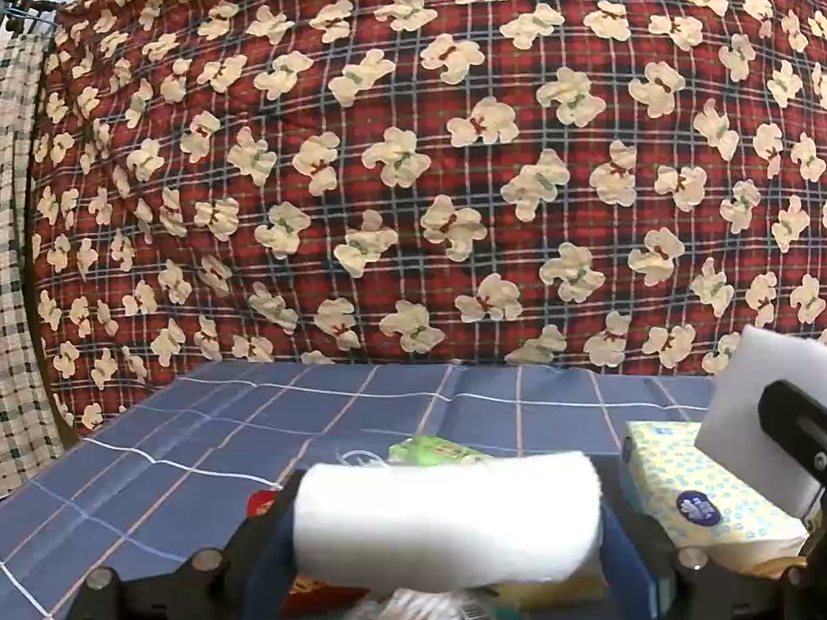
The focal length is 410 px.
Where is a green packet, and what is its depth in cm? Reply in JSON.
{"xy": [435, 450], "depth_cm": 27.6}
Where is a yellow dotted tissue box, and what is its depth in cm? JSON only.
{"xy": [705, 501], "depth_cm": 17.8}
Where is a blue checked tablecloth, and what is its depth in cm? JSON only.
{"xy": [193, 447], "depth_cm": 32.4}
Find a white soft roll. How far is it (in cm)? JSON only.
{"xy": [449, 521], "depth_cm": 8.9}
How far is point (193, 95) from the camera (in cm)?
39.2
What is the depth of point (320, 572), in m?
0.088
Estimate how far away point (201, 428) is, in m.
0.358
